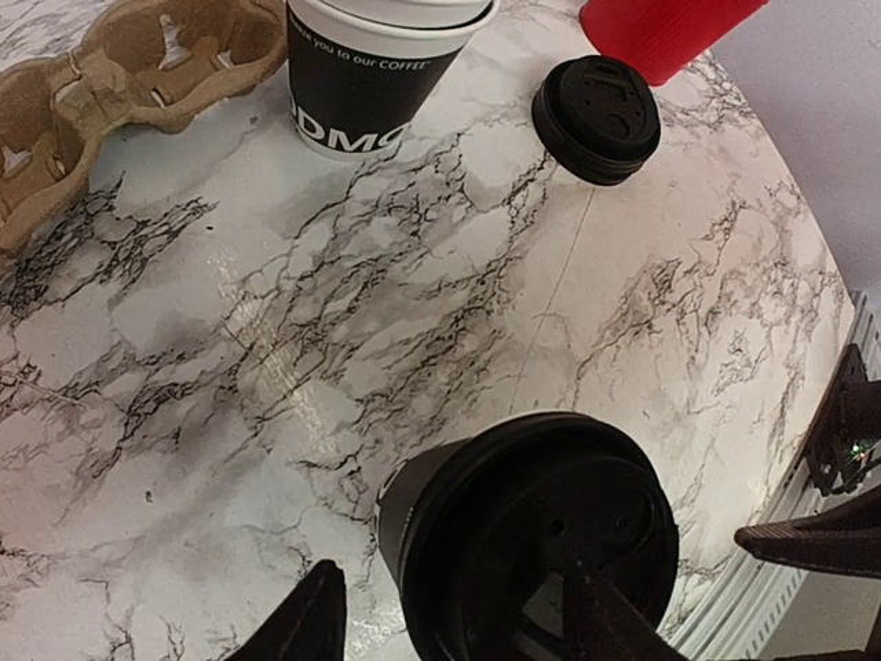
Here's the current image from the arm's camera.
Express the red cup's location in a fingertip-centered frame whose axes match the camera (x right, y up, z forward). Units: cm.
[16.6, 29.9, 20.2]
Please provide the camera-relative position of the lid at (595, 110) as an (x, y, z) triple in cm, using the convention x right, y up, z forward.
[9.3, 14.5, 26.0]
